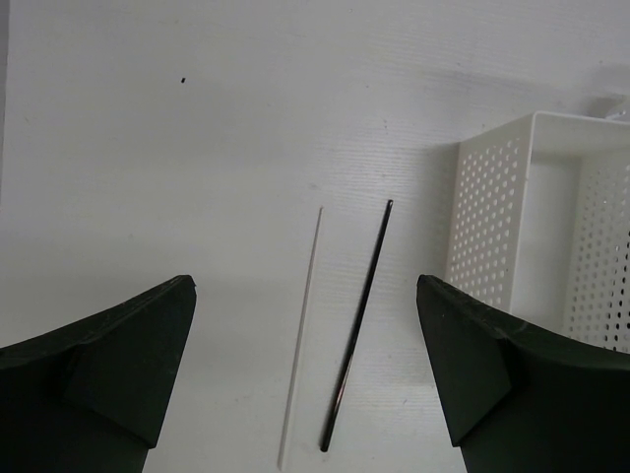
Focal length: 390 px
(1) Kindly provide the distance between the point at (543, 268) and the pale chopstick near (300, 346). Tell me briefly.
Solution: roughly 9.1 inches
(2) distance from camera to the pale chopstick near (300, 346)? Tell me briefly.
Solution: I'd estimate 13.1 inches.
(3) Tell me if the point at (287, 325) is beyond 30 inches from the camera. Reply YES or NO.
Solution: NO
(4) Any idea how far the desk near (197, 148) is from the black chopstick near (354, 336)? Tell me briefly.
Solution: It comes to 8.2 inches.
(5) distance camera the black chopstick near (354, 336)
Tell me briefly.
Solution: About 13.2 inches from the camera.
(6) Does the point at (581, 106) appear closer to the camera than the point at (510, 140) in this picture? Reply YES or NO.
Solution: NO
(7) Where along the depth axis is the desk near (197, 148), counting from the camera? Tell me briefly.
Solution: Around 12.4 inches.
